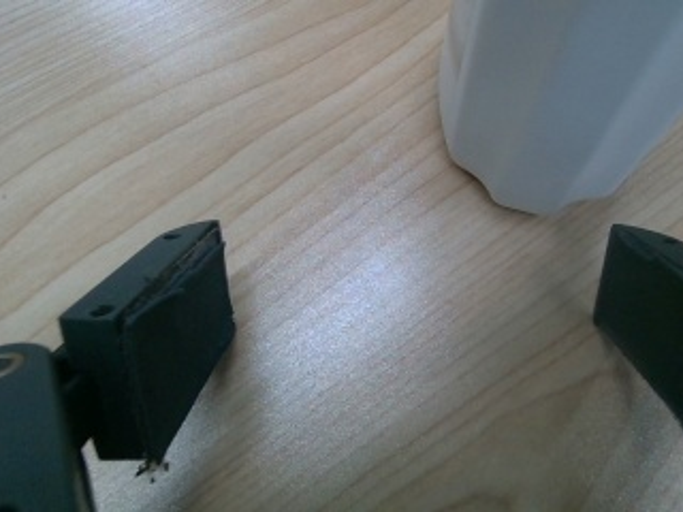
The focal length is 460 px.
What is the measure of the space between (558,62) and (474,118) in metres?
0.024

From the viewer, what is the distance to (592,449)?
88 mm

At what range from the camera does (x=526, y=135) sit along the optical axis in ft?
0.294

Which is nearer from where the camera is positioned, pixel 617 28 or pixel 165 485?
pixel 617 28

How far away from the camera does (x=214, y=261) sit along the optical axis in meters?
0.084

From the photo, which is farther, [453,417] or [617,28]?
[453,417]

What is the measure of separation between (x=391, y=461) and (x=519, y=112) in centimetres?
7.2

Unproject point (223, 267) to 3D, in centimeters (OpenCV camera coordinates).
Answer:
(-2.1, 0.2, 8.7)

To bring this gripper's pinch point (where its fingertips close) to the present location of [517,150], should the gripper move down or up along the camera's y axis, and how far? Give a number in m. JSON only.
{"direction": "up", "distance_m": 0.024}

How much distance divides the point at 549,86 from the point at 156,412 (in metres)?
0.082

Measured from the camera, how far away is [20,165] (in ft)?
0.406

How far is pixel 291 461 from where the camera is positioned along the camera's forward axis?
9.1 centimetres

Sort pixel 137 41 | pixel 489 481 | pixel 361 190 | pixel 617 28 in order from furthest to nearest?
pixel 137 41
pixel 361 190
pixel 489 481
pixel 617 28

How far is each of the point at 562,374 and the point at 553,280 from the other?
0.070 ft

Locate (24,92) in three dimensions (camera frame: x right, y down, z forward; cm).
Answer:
(-8.6, -4.4, 13.4)

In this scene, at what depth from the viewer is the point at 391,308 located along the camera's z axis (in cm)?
10.2

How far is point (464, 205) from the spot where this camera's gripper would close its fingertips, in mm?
18

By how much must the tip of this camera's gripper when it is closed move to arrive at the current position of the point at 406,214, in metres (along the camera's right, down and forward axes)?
(-0.004, -0.012, 0.001)

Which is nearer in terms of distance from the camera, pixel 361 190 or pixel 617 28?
pixel 617 28

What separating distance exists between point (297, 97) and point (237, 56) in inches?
0.93

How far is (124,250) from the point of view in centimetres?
11.2

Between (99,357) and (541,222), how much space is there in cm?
9.4

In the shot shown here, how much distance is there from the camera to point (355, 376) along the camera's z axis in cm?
9.7

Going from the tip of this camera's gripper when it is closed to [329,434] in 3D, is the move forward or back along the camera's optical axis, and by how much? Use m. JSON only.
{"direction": "back", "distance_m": 0.018}

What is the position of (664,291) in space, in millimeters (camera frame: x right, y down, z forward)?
(52, 6, 70)

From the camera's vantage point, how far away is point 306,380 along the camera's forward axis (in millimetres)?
97

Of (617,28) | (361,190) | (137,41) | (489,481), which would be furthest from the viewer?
(137,41)
